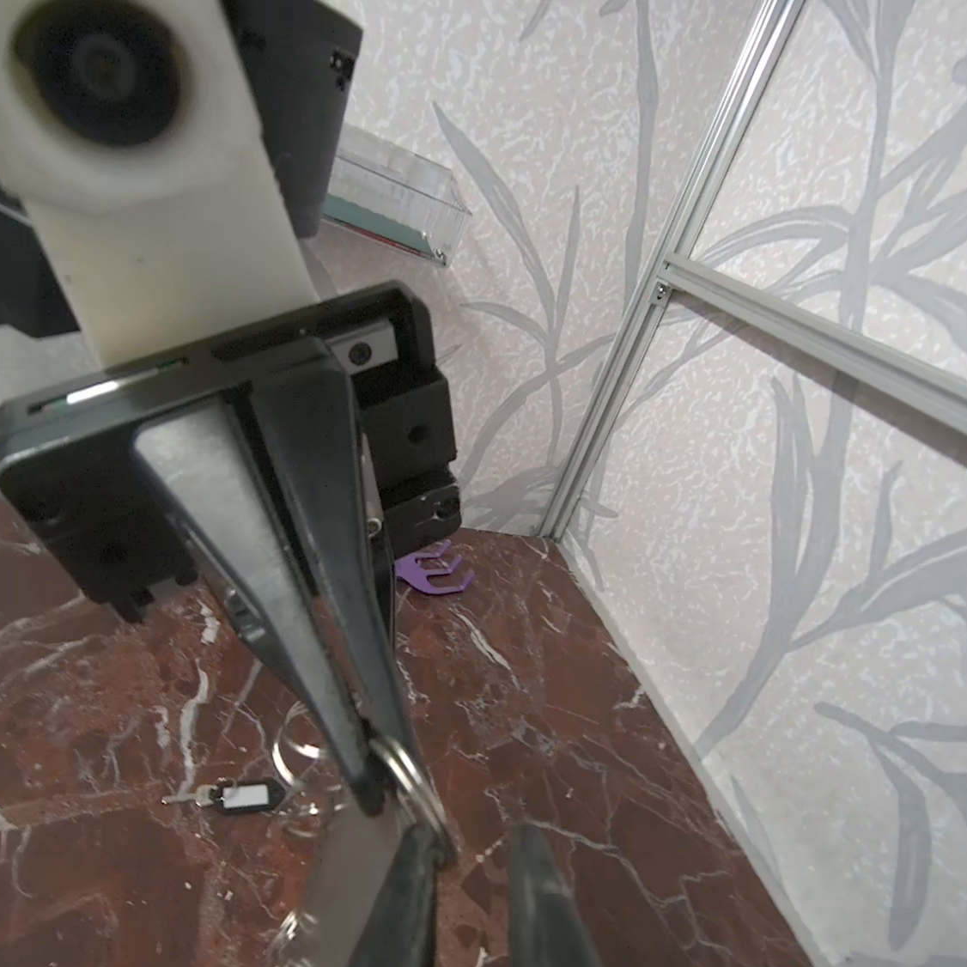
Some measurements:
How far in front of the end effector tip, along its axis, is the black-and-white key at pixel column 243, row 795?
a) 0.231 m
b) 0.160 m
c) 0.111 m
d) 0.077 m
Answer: a) 0.231 m
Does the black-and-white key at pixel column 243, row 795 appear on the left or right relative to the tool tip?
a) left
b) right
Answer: a) left
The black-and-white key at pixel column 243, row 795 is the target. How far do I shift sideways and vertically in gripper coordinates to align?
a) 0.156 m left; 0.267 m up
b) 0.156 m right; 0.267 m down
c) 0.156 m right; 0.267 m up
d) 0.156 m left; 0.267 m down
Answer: d) 0.156 m left; 0.267 m down
